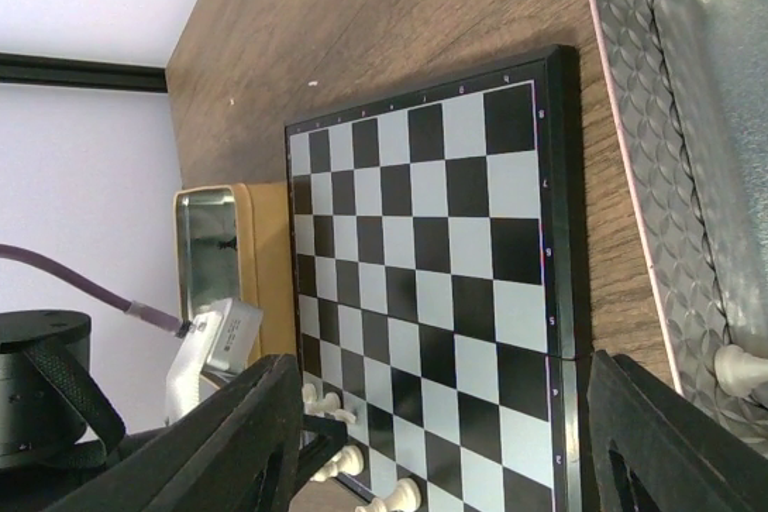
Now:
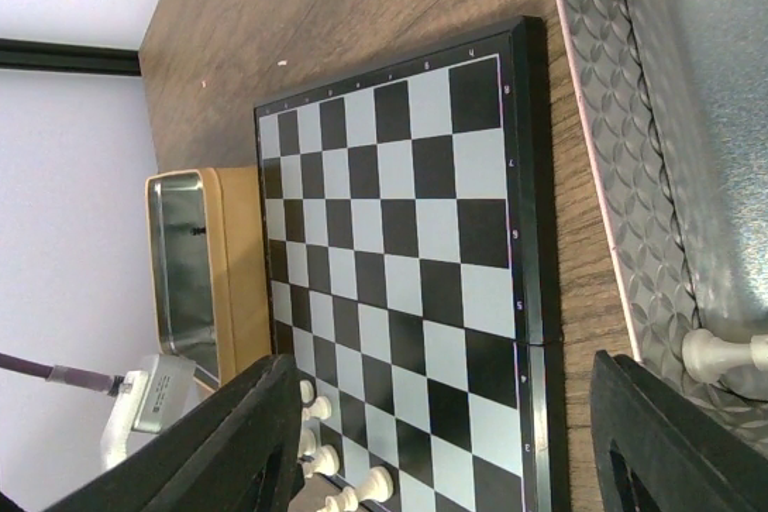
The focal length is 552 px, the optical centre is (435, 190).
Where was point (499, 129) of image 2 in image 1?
[533, 151]
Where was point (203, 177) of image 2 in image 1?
[235, 192]
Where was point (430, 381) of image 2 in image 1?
[460, 394]
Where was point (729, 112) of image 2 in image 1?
[758, 139]
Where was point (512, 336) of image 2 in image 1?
[544, 350]
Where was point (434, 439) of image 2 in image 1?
[464, 451]
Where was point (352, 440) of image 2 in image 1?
[380, 452]
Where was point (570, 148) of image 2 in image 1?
[602, 170]
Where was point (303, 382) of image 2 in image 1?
[329, 394]
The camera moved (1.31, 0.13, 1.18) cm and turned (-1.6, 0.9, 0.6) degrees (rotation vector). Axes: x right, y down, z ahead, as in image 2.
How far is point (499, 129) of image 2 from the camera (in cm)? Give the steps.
In image 1: (533, 151)
Lens distortion: small
Without the rotation = (533, 151) rotated by (1.6, -0.9, -0.6) degrees = (524, 135)
Shift in x = 524 - 499 = 25 px
Pixels from centre = 524 - 435 = 89 px
Depth = (focal length * move right - pixels from centre * move ahead) / shift = (552 * 1.31 - 89 * 1.18) / 25 = (723.12 - 105.02) / 25 = 618.1 / 25 = 24.7 cm
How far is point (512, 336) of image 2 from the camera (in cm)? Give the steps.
In image 1: (544, 350)
Lens distortion: small
Without the rotation = (544, 350) rotated by (1.6, -0.9, -0.6) degrees = (536, 332)
Shift in x = 536 - 512 = 24 px
Pixels from centre = 536 - 435 = 101 px
Depth = (focal length * move right - pixels from centre * move ahead) / shift = (552 * 1.31 - 101 * 1.18) / 24 = (723.12 - 119.18) / 24 = 603.94 / 24 = 25.2 cm
